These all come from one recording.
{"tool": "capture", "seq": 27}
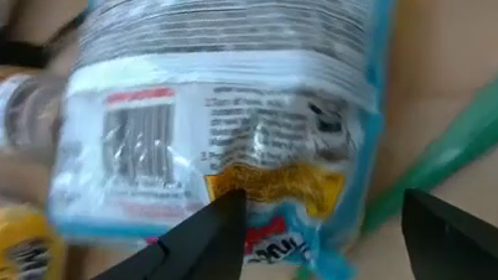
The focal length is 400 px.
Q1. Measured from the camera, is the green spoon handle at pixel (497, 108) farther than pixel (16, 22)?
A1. No

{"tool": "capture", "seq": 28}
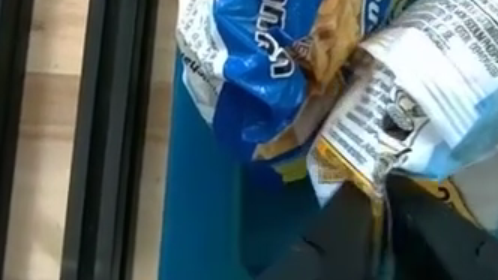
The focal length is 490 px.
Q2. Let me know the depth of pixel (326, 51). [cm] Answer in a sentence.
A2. The camera sees pixel (326, 51) at a depth of 11.0 cm.

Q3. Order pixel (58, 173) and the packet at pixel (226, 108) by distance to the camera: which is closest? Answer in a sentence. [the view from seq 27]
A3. In the comparison between pixel (58, 173) and the packet at pixel (226, 108), the closer to the camera is the packet at pixel (226, 108).

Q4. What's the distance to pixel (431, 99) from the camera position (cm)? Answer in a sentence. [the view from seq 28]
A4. In camera coordinates, pixel (431, 99) has a depth of 9.5 cm.

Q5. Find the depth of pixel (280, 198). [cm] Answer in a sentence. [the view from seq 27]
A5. The camera is separated from pixel (280, 198) by 9.9 cm.

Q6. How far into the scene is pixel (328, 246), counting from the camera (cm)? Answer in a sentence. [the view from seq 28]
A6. Pixel (328, 246) appears at a camera distance of 7.0 cm.

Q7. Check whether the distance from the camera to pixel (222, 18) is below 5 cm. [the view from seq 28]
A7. No

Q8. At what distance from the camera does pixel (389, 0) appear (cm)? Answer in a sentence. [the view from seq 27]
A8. From the lens, pixel (389, 0) is about 10.4 cm away.

